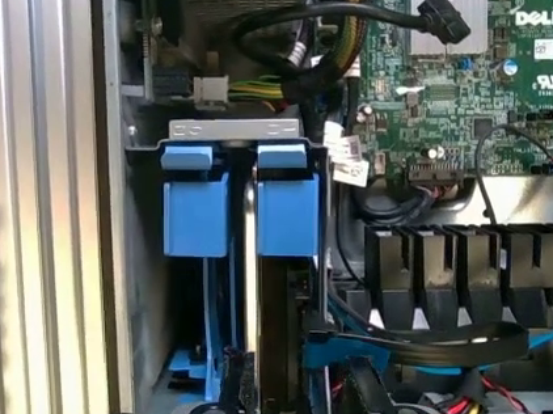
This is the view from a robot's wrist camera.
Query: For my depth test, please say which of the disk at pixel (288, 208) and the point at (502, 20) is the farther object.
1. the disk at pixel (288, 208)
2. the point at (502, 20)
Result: 2
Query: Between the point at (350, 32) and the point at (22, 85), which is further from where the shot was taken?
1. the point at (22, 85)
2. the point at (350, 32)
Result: 1
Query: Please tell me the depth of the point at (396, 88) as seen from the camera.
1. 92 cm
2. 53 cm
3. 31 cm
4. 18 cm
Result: 3
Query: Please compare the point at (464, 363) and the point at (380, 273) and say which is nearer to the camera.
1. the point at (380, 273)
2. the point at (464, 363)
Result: 2
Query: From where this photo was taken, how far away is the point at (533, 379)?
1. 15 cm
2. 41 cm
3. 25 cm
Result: 3
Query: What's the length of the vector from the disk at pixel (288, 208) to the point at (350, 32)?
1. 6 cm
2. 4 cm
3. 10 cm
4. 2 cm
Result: 3
